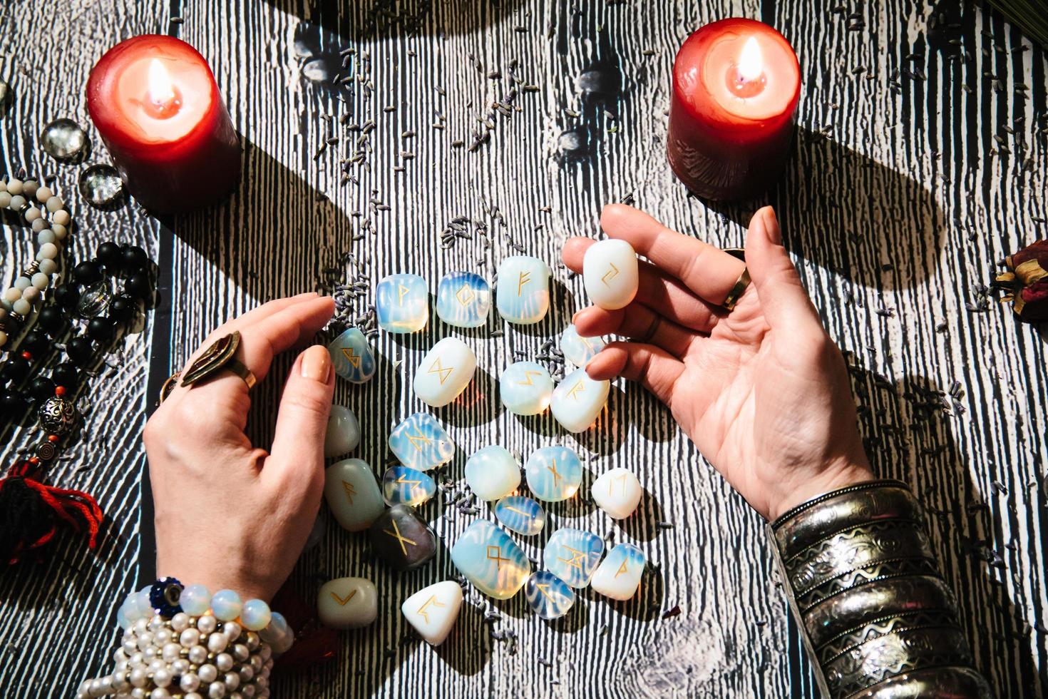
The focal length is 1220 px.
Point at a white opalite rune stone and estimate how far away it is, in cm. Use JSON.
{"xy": [610, 274], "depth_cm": 53.9}
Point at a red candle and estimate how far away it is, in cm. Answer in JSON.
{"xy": [731, 108], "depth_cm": 54.8}
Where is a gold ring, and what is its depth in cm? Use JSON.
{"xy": [219, 363], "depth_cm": 51.4}
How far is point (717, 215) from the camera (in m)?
0.60
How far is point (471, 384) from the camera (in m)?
0.58
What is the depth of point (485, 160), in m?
0.60
